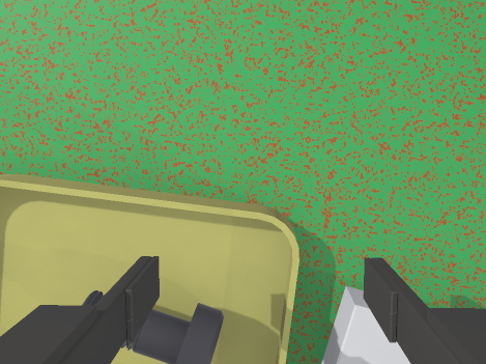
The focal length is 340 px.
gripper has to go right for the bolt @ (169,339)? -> No
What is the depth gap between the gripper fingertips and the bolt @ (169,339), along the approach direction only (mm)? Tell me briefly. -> The gripper's remaining advance to be level with the bolt @ (169,339) is 16 mm.
